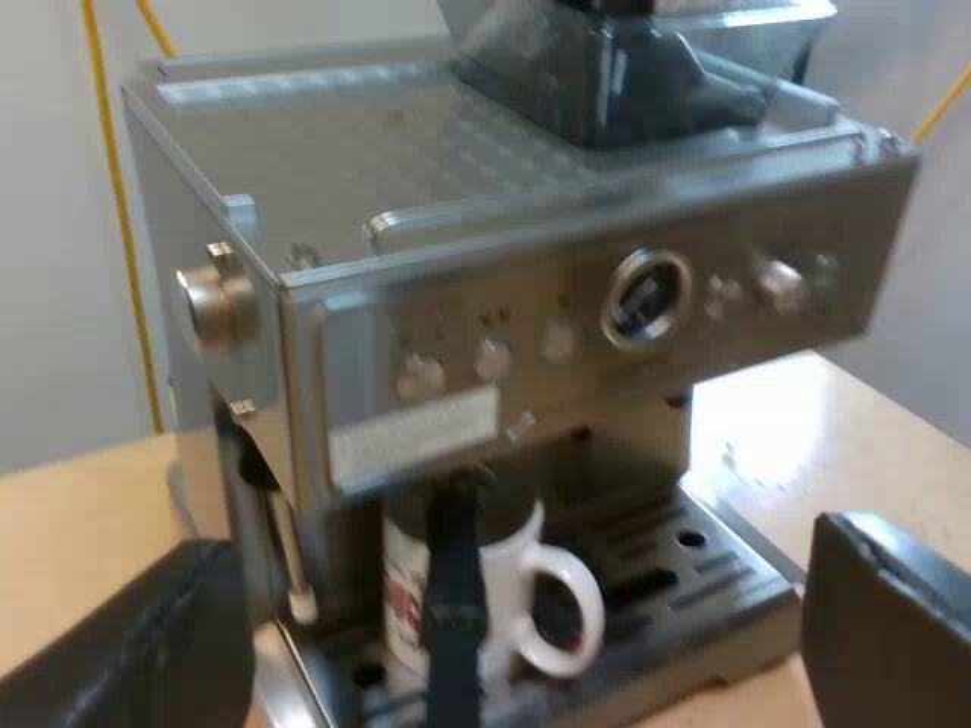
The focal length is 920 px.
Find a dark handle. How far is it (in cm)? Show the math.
Location: (451, 607)
Opposite edges: (424, 604), (486, 604)
Span in pixels = 486 − 424 = 62 px
Physical span ≈ 2.3 cm
Depth = focal length × physical span / span in pixels = 920 × 2.3 / 62 = 34.1 cm
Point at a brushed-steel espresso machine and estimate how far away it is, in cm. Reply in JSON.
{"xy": [455, 302], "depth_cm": 32.3}
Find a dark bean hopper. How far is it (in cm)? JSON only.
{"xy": [637, 61], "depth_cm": 38.6}
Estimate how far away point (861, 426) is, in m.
0.798
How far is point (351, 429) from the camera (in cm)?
32.8
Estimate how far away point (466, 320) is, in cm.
33.0
